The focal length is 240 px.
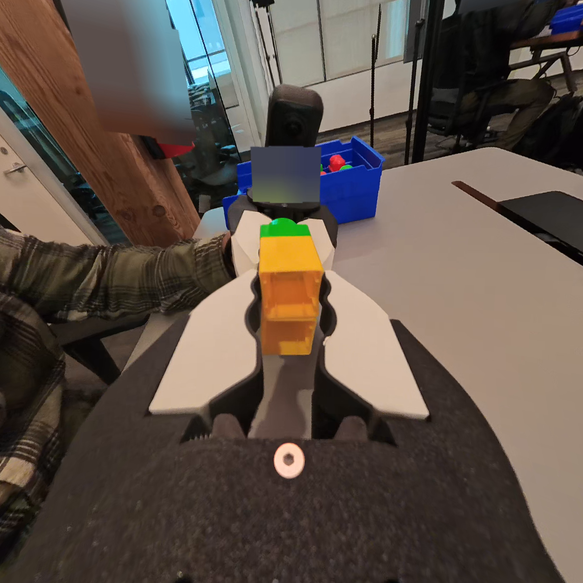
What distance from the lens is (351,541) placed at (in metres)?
0.040

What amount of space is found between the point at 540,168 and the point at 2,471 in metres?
0.933

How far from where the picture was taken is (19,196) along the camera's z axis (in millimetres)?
1606

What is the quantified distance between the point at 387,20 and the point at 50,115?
203.22 inches

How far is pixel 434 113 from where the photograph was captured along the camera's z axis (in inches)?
76.73

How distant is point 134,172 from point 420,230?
693 mm

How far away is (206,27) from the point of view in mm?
3476

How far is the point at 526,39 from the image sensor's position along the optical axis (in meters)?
1.535

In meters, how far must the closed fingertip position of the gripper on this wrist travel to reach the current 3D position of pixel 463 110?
2.380

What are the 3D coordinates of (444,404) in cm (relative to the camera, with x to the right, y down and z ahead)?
(4.0, 3.0, 6.4)

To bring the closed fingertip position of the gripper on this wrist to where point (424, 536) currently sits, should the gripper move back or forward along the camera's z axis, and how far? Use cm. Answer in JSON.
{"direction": "back", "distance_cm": 10.3}

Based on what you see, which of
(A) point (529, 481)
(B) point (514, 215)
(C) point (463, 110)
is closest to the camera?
(A) point (529, 481)

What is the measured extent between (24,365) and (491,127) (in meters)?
4.049

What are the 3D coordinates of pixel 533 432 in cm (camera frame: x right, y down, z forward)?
(18.4, 10.8, 18.7)

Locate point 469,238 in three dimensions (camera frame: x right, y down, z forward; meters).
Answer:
(0.268, -0.079, 0.368)

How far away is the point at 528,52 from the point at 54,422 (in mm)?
5446

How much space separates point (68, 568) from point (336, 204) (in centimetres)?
47.1

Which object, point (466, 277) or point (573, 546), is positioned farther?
point (466, 277)

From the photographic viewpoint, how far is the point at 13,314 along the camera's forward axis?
12.33 inches

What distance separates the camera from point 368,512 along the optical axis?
0.140 ft

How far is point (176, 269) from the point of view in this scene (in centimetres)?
33.6

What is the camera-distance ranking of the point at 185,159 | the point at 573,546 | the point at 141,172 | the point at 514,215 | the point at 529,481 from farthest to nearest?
the point at 185,159, the point at 141,172, the point at 514,215, the point at 529,481, the point at 573,546

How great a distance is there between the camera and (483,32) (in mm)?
1450

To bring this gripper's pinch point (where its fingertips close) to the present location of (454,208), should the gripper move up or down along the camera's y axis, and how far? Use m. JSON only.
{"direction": "up", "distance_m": 0.141}

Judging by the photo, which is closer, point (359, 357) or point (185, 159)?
point (359, 357)

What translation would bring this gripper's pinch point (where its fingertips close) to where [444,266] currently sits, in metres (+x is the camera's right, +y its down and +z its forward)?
(0.211, -0.026, 0.194)
